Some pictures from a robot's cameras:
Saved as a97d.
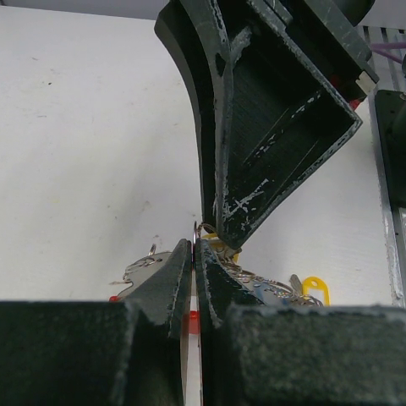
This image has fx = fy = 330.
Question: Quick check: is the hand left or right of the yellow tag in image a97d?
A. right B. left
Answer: B. left

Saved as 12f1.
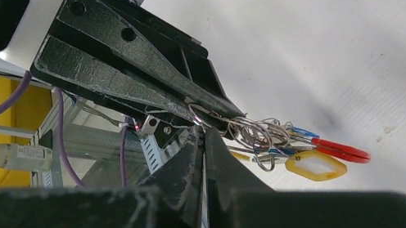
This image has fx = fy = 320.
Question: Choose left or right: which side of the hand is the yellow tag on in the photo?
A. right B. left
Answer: A. right

